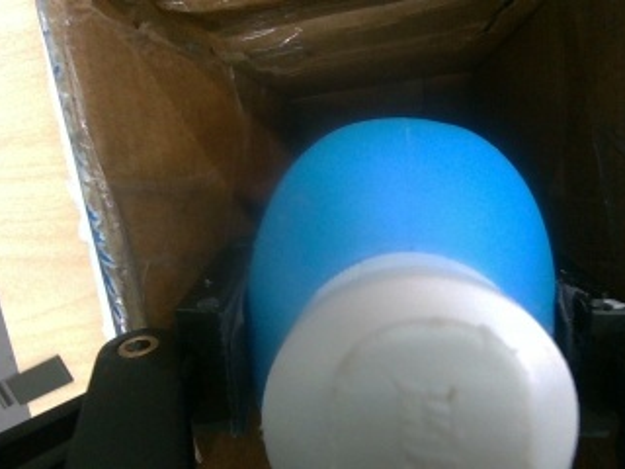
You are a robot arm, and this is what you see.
<question>Tell me whether the open cardboard box @ (161, 206) is closer to the camera than pixel (213, 40).</question>
<answer>yes</answer>
<question>Which is at less depth: pixel (118, 256) or pixel (53, 376)?</question>
<answer>Pixel (118, 256) is the nearer one.</answer>
<question>What's the distance to the blue bottle @ (407, 225) from the camera position? Roughly is fine.</question>
<answer>Depth: 0.07m.</answer>
